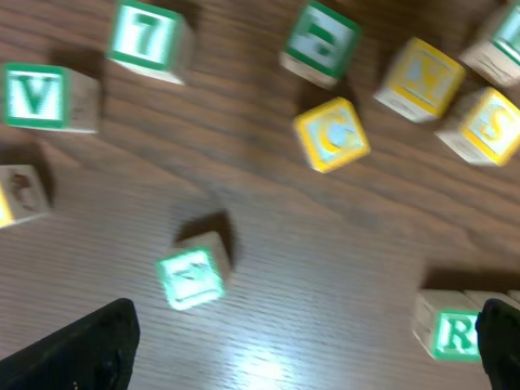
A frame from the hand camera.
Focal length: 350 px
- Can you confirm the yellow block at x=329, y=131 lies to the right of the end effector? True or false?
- True
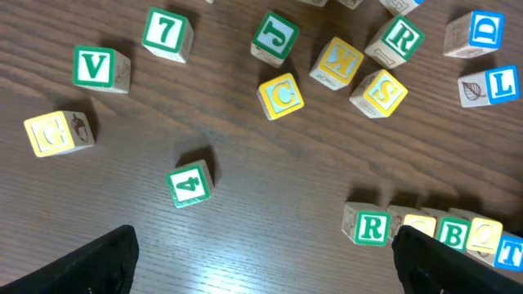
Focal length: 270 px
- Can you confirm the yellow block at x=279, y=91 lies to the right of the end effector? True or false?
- True
